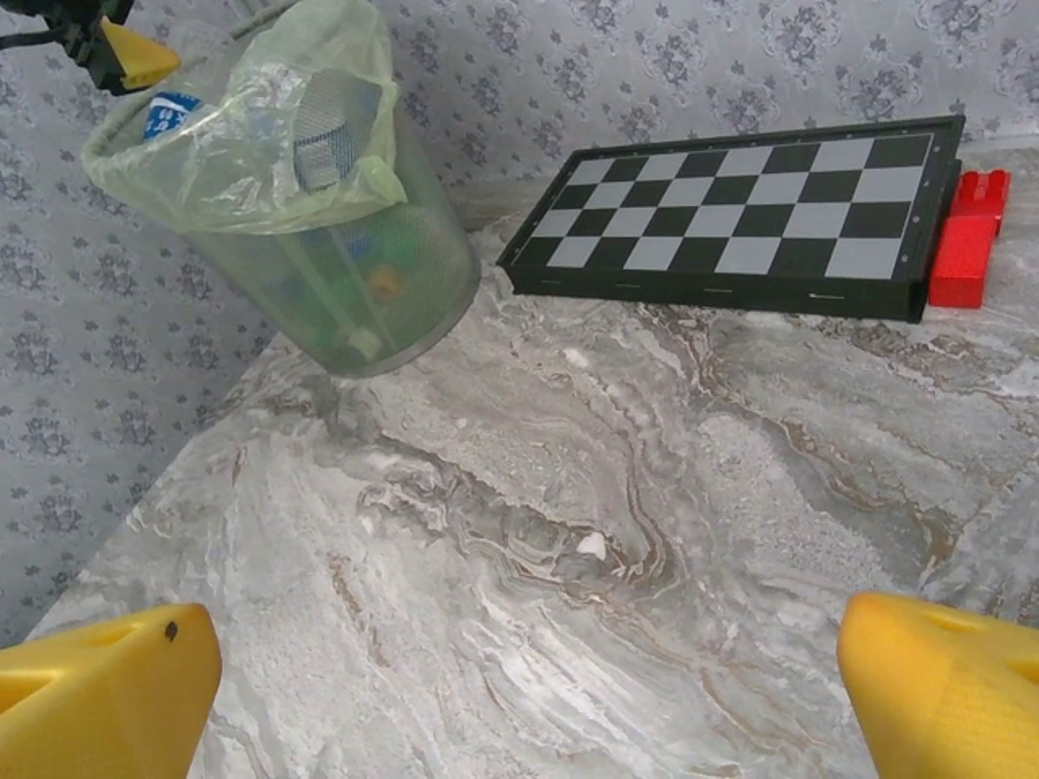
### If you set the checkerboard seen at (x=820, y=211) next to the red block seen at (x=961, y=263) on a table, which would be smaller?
The red block.

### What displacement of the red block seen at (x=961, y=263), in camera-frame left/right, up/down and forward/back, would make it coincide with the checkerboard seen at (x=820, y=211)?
Left by 6.2 cm / up by 5.3 cm / forward by 6.7 cm.

